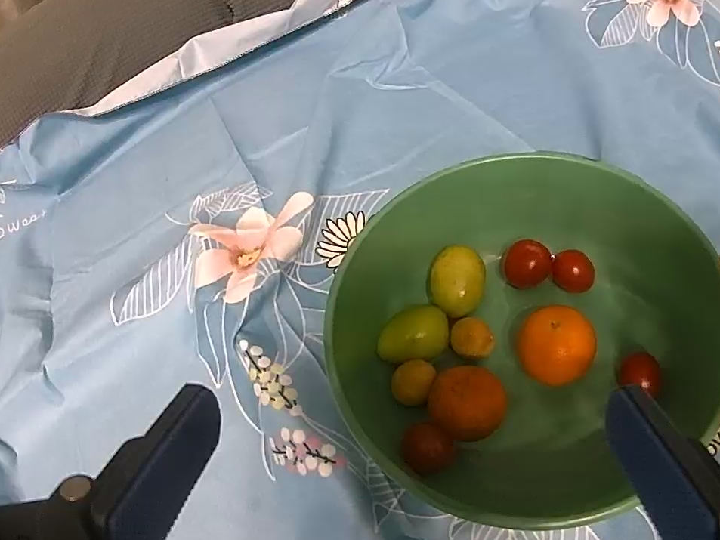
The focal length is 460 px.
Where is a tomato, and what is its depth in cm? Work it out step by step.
Position in the image: (527, 259)
Opposite edges: (502, 263), (551, 263)
Span in the image = 551 - 502 = 49 px
Actual span ≈ 3.2 cm
Depth = focal length · actual span / span in the image = 460 · 3.2 / 49 = 30.0 cm
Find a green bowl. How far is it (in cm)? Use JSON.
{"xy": [662, 297], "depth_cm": 25.3}
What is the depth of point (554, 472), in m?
0.225
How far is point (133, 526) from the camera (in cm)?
6.1
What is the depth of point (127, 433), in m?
0.270
